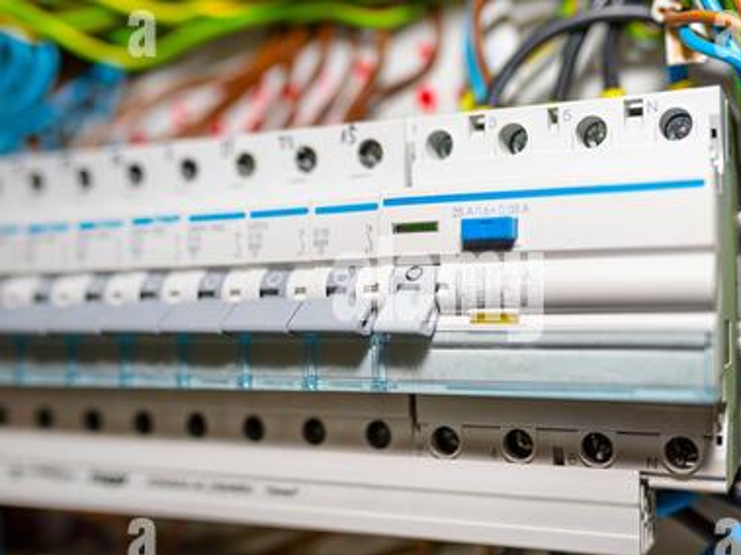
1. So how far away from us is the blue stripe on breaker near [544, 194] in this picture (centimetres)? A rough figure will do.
The blue stripe on breaker near [544, 194] lies at roughly 25 cm from the camera.
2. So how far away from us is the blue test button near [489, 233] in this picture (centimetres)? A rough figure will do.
The blue test button near [489, 233] lies at roughly 25 cm from the camera.
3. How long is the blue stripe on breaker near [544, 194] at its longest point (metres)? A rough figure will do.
The length of the blue stripe on breaker near [544, 194] is about 0.07 m.
